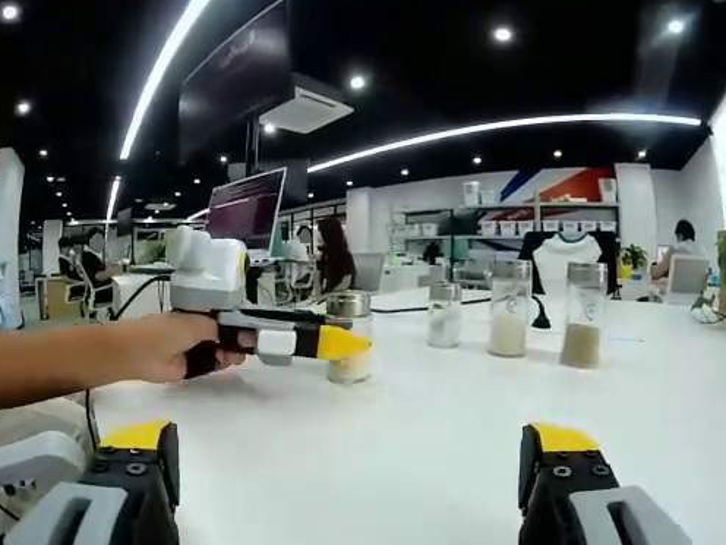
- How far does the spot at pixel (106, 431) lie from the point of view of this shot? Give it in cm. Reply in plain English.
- In camera coordinates, the spot at pixel (106, 431) has a depth of 15 centimeters.
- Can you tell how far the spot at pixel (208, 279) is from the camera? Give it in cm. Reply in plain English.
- Measured from the camera, the spot at pixel (208, 279) is 23 centimeters away.
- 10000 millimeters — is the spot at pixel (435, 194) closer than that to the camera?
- yes
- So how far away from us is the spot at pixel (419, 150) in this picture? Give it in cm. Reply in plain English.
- In camera coordinates, the spot at pixel (419, 150) has a depth of 514 centimeters.
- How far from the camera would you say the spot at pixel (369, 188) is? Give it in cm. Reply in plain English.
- Along the camera's viewing axis, the spot at pixel (369, 188) is 606 centimeters out.
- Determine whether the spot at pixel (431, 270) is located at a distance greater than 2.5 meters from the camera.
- yes
